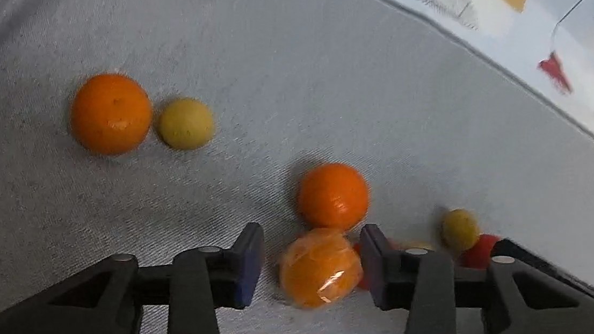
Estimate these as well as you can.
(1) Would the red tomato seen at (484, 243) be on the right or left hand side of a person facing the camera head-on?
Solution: Left
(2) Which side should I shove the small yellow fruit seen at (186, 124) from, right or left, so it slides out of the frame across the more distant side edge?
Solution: Left
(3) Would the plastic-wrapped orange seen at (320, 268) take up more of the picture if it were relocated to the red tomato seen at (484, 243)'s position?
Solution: No
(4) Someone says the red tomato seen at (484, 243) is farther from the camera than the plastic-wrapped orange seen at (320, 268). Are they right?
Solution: Yes
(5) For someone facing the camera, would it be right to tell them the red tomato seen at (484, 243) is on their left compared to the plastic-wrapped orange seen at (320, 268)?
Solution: Yes
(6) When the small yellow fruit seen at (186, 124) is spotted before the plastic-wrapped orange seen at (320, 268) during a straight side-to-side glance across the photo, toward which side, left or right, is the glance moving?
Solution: Right
